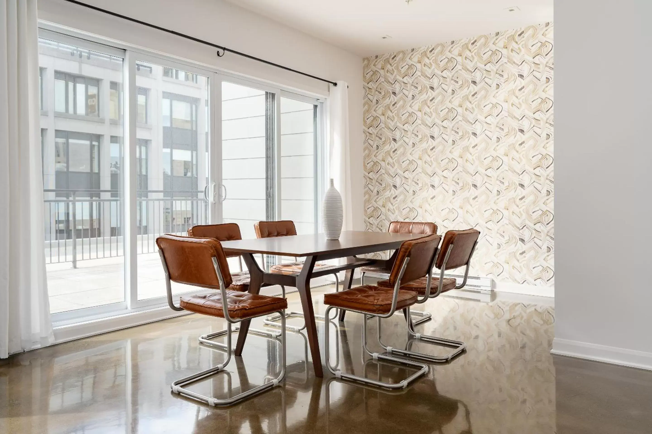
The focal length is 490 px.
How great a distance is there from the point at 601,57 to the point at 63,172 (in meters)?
3.92

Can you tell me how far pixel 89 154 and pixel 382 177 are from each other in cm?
391

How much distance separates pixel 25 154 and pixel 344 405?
2.68 m

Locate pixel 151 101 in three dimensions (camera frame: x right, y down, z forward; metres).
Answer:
(-1.56, -1.03, 4.41)

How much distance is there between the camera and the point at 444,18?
17.6ft

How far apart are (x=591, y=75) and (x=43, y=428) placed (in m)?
3.68

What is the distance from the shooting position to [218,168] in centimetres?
496

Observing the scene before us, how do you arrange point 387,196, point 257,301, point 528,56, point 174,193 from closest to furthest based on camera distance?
point 257,301
point 174,193
point 528,56
point 387,196

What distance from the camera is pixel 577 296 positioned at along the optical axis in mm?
3297

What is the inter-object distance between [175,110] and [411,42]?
10.5 ft

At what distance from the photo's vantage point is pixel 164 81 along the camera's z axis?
4520 millimetres

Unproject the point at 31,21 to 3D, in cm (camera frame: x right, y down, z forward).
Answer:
(-202, -134, 339)

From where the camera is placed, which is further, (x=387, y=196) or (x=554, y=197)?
(x=387, y=196)

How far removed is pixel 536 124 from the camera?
18.1ft

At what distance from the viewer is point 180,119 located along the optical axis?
4.66m

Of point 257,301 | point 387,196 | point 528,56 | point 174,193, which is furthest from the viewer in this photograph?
point 387,196

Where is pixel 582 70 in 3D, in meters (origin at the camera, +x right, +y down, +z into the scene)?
(1.69, -0.97, 3.27)

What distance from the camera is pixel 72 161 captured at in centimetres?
387

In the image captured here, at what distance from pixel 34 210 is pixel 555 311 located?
3666 mm

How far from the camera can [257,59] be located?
520cm

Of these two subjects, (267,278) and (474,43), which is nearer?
(267,278)

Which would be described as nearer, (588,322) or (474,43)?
(588,322)

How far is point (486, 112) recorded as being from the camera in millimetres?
5883
